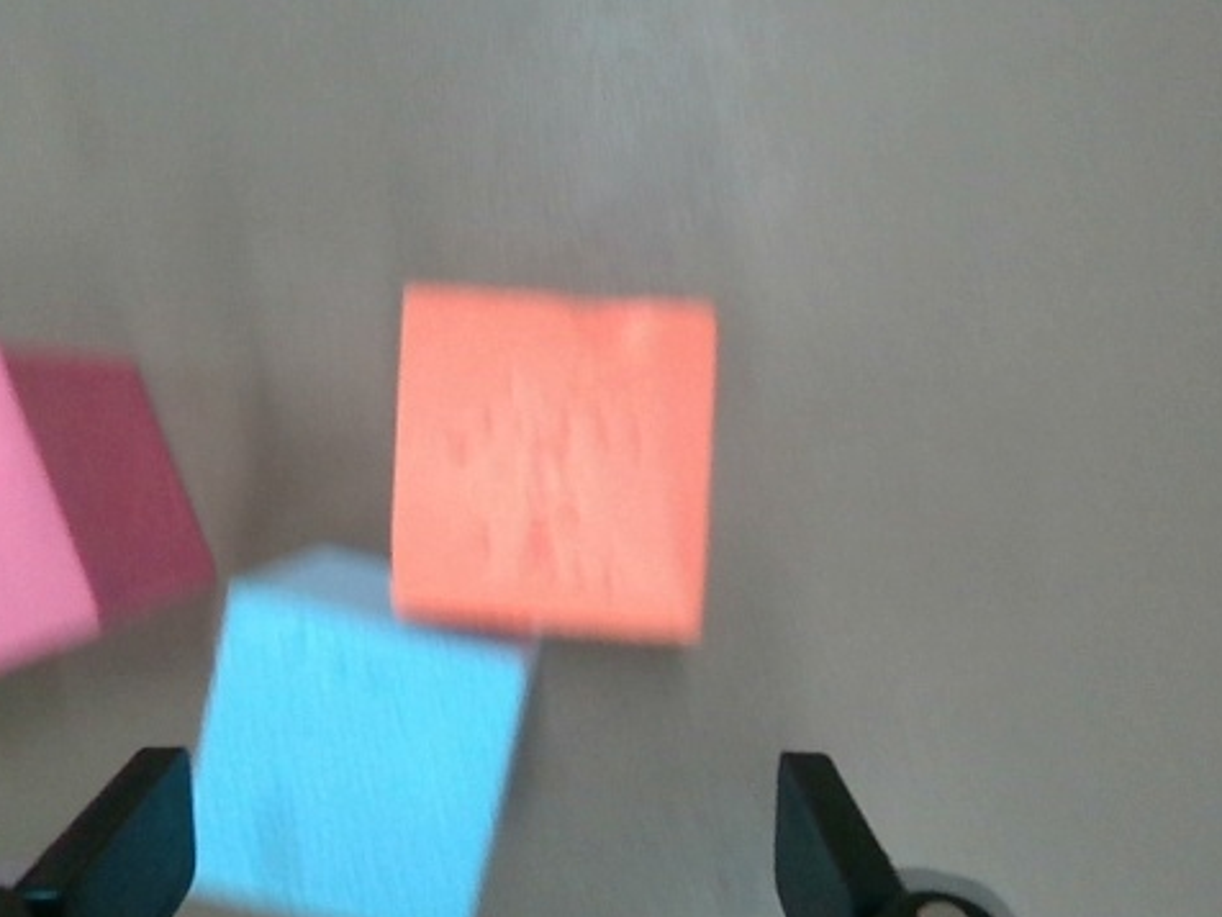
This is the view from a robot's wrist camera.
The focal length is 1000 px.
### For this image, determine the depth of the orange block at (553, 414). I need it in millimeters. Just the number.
191

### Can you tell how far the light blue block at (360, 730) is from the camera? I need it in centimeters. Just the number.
19

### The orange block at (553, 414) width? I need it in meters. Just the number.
0.06

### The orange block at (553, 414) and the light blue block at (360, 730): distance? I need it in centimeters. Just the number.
7

